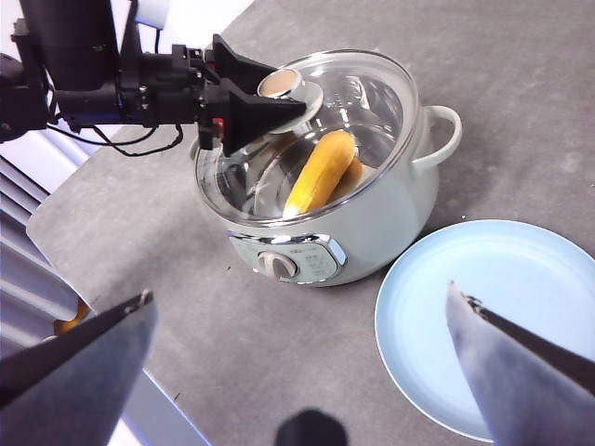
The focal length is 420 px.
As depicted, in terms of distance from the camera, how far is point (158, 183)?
2.292 feet

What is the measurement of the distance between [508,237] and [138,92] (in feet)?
1.164

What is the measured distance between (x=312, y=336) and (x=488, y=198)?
0.242m

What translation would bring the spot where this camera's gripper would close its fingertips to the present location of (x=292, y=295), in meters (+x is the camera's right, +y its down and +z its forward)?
(-0.014, 0.058, 0.344)

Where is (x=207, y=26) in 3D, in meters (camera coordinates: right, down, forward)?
(-0.275, -0.555, 1.196)

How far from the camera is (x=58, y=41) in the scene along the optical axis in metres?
0.292

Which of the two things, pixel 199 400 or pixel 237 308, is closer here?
pixel 199 400

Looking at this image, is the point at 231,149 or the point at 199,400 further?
the point at 231,149

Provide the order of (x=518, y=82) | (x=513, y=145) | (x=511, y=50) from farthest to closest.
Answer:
1. (x=511, y=50)
2. (x=518, y=82)
3. (x=513, y=145)

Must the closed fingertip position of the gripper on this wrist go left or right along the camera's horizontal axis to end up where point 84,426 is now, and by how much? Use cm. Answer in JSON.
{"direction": "left", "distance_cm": 2.7}

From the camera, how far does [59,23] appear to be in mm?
284

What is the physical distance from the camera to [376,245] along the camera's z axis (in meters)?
0.399

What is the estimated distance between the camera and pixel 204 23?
1.190 metres

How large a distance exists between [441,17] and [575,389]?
73.7cm

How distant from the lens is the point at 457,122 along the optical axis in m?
0.373

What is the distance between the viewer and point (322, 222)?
1.183 ft

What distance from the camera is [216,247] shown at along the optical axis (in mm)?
567

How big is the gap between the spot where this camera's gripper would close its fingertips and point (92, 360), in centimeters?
6.8

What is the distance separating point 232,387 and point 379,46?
72.0cm

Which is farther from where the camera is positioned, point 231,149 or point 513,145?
point 513,145

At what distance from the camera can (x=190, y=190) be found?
2.161ft

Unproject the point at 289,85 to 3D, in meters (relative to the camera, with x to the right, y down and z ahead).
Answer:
(-0.014, -0.123, 0.379)

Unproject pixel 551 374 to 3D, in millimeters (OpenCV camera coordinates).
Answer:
(39, 24, 66)

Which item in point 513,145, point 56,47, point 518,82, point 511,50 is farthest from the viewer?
point 511,50

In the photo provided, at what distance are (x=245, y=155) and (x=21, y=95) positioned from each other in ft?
0.740

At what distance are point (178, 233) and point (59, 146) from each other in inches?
37.41

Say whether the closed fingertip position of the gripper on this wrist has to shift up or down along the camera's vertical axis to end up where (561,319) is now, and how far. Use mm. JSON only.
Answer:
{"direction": "down", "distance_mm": 57}
